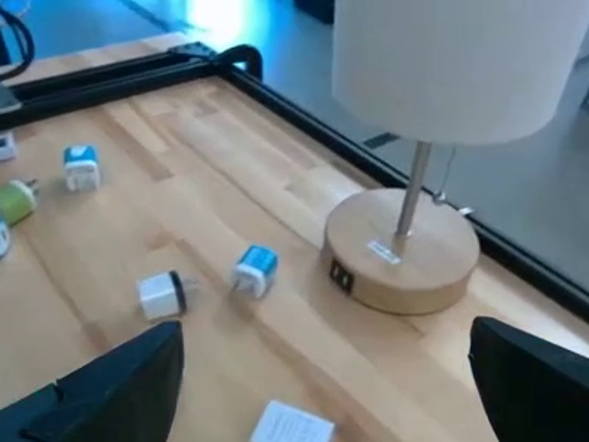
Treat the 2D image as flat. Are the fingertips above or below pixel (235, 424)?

The fingertips appear above pixel (235, 424) in the 2D image.

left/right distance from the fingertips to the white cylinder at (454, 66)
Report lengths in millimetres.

Just about 78 millimetres to the right.

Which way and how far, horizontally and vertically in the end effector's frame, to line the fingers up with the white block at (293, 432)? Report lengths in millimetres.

You'd move 11 millimetres to the left and 154 millimetres down.

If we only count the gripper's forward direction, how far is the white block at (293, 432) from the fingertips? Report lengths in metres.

0.157 metres or so.

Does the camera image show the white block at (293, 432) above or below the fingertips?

In the camera image, the white block at (293, 432) is below the fingertips.

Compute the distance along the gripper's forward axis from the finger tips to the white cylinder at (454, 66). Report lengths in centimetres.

Around 19.0 centimetres to go.

